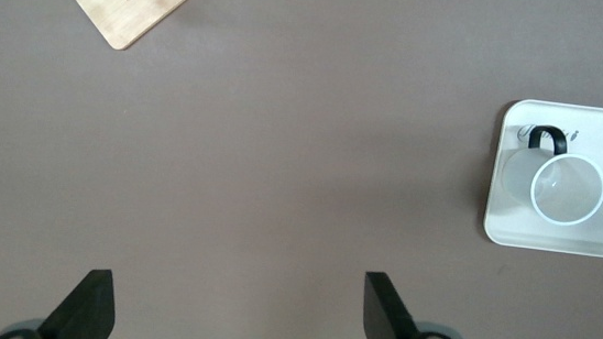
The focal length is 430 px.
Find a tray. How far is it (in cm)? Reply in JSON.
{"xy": [512, 225], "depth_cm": 64.0}
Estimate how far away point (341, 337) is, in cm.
68.0
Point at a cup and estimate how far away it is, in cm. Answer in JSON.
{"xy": [559, 183], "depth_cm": 63.0}
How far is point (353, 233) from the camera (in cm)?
65.8
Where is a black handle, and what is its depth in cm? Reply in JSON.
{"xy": [559, 137], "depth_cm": 56.0}
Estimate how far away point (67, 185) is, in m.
0.67
